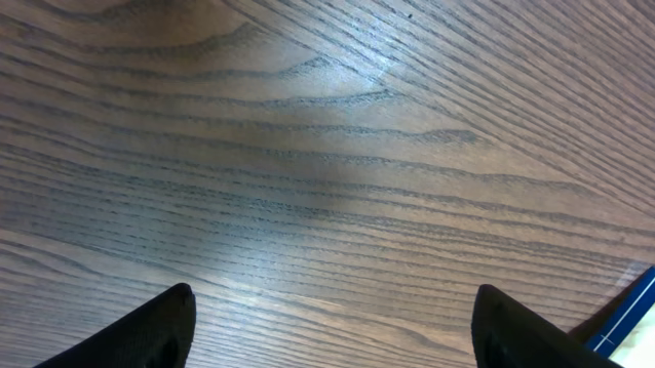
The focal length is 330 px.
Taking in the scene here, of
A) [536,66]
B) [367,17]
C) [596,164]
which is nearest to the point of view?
[367,17]

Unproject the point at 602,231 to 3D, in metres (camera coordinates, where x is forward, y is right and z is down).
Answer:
(0.208, 0.174, 0.030)

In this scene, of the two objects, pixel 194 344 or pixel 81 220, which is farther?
pixel 194 344

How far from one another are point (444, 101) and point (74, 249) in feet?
0.613

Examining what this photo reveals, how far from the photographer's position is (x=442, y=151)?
0.548 ft

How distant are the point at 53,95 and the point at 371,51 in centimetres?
12.8

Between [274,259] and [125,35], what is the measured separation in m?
0.119

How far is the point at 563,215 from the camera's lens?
19.7 centimetres

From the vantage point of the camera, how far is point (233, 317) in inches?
7.29

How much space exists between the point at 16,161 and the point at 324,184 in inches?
5.10

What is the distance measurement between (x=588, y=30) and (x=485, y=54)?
5.3cm

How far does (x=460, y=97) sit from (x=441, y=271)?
10.2cm

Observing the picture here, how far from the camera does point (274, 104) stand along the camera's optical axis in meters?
0.145

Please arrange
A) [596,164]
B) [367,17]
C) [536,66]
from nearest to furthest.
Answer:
[367,17] < [536,66] < [596,164]

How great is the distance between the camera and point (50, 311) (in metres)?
0.165

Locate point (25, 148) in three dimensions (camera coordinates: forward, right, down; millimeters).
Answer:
(135, -123, -15)

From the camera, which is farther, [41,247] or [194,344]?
[194,344]

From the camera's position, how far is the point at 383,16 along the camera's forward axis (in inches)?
5.44

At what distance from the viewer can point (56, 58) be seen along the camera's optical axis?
0.125m

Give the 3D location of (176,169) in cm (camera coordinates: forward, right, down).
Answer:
(14.8, -6.7, -0.6)

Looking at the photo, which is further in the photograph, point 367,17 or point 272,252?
point 272,252

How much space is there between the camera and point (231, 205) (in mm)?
160

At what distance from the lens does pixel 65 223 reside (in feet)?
0.490
